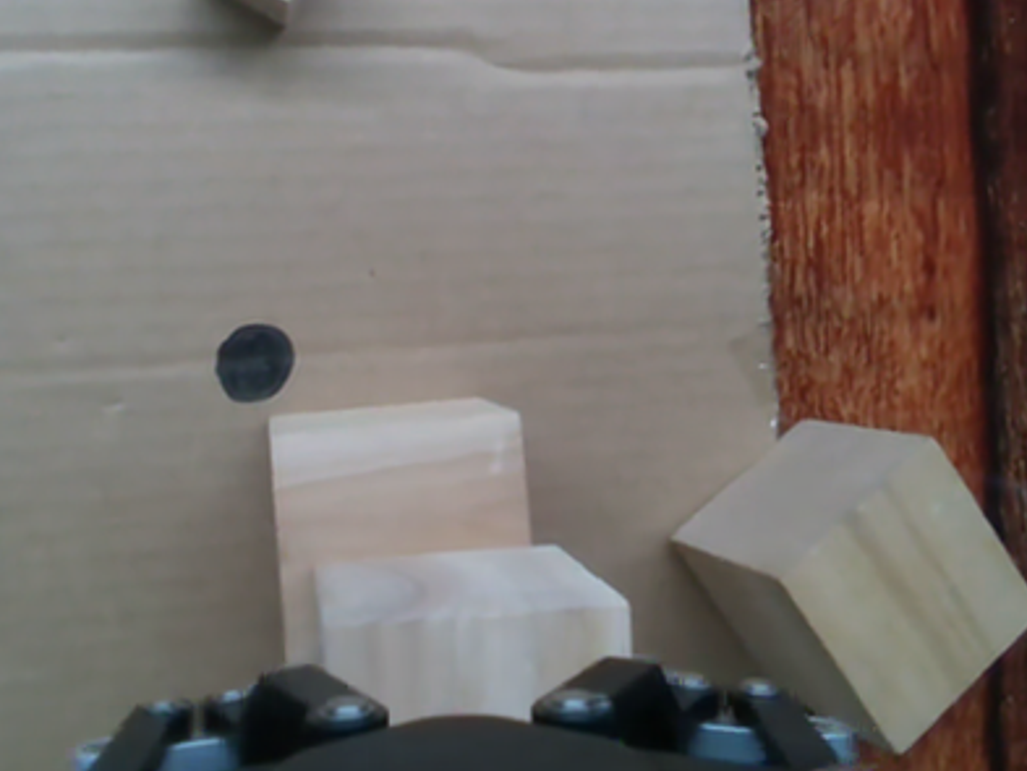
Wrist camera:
Prompt: Estimate the tiny wooden cube seen at <847, 557>'s real width, not how big it looks in the image.
(1) 0.080 meters
(2) 0.155 meters
(3) 0.300 meters
Response: (1)

Prompt: What depth would a depth sensor at the camera report for the tiny wooden cube seen at <847, 557>?
(1) 0.608 meters
(2) 0.303 meters
Response: (2)

